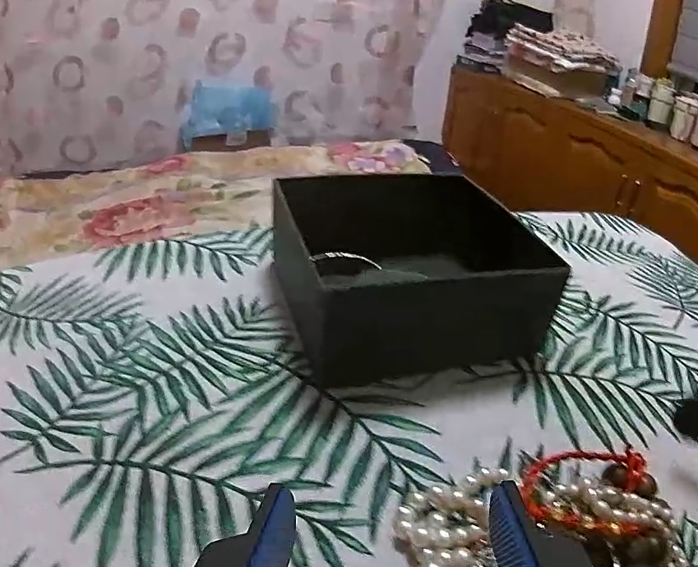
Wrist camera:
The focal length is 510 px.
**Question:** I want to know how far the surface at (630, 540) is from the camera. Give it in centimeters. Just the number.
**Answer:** 14.0

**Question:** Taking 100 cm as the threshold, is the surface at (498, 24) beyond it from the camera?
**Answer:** Yes

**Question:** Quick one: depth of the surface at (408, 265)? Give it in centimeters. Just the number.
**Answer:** 33.6

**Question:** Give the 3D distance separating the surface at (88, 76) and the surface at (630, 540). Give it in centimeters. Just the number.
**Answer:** 212.7

